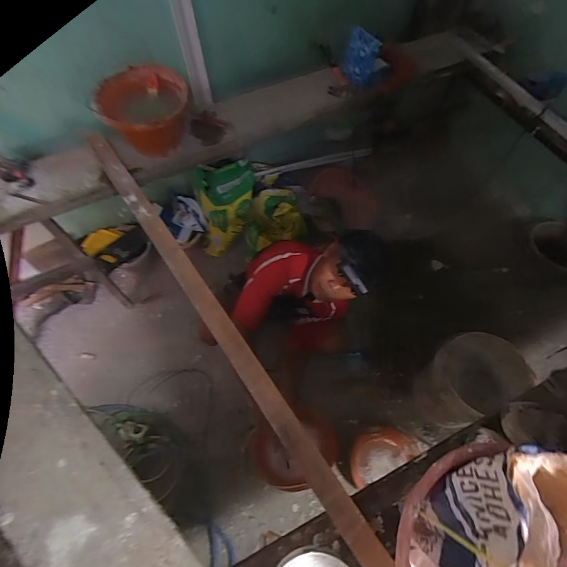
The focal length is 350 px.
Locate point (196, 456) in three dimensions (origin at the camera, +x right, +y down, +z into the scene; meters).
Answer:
(-0.350, 0.698, 1.405)

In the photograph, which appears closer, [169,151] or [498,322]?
[169,151]

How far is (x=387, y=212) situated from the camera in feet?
6.893

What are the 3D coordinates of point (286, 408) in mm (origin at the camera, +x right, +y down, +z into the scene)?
(7, 270, 754)

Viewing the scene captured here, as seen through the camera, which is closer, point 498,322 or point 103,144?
point 103,144

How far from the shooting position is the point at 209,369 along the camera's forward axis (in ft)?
5.142

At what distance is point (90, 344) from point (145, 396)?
394 millimetres

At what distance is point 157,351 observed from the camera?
161.8cm

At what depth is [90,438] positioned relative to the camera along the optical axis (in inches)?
27.61

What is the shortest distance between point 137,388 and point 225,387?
15.14 inches

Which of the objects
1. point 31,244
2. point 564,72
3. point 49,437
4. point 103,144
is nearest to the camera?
point 49,437

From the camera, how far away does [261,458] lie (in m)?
1.190

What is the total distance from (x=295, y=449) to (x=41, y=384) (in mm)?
556

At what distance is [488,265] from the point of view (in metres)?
1.832

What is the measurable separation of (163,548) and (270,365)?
0.786 metres

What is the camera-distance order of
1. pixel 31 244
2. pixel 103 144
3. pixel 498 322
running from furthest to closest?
1. pixel 498 322
2. pixel 31 244
3. pixel 103 144

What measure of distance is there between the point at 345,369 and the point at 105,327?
3.753 feet

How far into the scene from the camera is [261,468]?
1.183m

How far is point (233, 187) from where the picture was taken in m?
1.585

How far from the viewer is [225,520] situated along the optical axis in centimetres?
130.5

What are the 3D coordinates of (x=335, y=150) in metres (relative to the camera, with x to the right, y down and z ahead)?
(0.289, -0.734, 1.924)

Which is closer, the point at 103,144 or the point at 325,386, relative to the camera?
the point at 103,144

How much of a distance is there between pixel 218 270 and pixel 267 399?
121.4 cm
